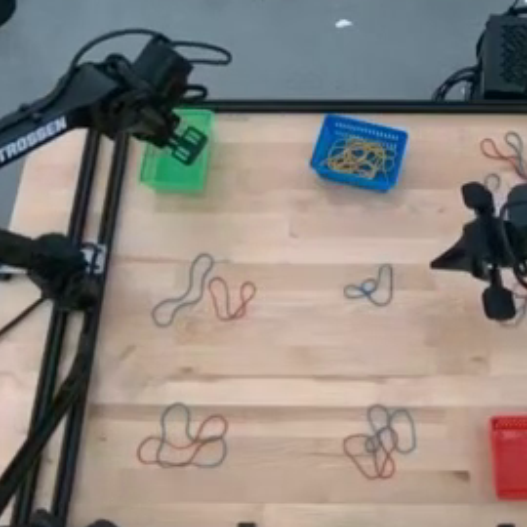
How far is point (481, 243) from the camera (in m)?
0.771
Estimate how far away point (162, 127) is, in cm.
94.4
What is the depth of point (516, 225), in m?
0.807
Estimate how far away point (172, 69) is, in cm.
84.7
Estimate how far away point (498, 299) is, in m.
0.799
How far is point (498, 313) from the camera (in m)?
0.795
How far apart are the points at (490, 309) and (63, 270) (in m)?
0.607
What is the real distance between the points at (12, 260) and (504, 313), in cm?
64.8
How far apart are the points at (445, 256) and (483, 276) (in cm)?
6.1
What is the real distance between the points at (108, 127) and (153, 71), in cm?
9.6
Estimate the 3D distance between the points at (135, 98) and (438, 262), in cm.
46.3
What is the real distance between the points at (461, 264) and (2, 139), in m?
0.585
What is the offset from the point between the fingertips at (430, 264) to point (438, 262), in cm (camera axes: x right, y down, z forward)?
0.9, -0.4, -1.4
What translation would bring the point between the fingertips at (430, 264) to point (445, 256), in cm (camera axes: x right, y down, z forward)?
1.9, -1.3, -2.0
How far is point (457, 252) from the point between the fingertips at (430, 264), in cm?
4.7
